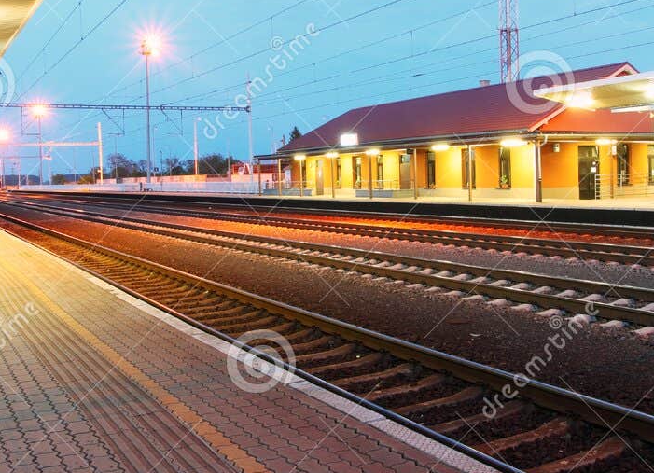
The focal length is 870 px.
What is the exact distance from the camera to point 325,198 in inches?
1924

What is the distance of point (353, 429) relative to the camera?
602cm

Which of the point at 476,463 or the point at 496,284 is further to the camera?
the point at 496,284

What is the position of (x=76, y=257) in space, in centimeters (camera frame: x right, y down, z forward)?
(-591, 51, 2120)

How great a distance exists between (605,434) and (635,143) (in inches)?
1490

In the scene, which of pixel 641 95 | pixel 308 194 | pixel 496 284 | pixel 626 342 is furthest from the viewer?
pixel 308 194

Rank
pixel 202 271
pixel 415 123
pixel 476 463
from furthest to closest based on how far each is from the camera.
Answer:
pixel 415 123 → pixel 202 271 → pixel 476 463

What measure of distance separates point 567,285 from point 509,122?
88.4 feet

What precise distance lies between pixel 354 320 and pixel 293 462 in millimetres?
5314

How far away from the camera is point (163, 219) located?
35.5 metres

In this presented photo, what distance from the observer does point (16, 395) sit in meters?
7.62

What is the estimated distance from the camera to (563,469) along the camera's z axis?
524cm

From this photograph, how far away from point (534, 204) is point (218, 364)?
25.1 meters

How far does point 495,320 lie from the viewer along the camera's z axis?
10.3 meters

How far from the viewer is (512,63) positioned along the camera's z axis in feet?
138

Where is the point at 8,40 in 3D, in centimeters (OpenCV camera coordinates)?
(-783, -486, 2232)

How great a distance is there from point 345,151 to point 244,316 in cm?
3775

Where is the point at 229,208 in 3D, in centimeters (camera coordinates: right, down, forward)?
(-481, -140, 4397)

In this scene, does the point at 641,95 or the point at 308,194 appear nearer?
the point at 641,95

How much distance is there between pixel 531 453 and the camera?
560 cm

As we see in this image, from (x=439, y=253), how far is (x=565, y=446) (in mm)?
12169

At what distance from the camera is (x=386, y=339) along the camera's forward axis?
28.5 ft
